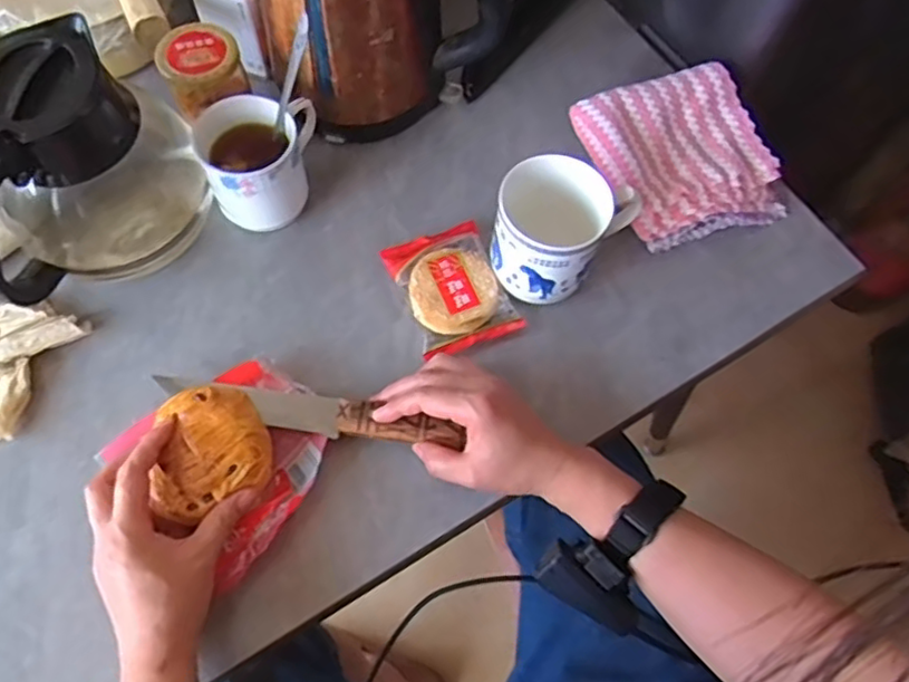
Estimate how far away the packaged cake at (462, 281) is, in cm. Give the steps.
Opposite edges: (428, 235), (476, 345)
Real size ≈ 10.1 cm
Size in the image = √((476 - 428)² + (345 - 235)²) = 120 px
Focal length ≈ 690 px
Depth = focal length · real size / size in the image = 690 · 10.1 / 120 = 58.1 cm
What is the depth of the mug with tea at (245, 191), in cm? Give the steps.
Opposite edges: (254, 94), (254, 232)
Real size ≈ 11.5 cm
Size in the image = 232 - 94 = 138 px
Depth = focal length · real size / size in the image = 690 · 11.5 / 138 = 57.5 cm
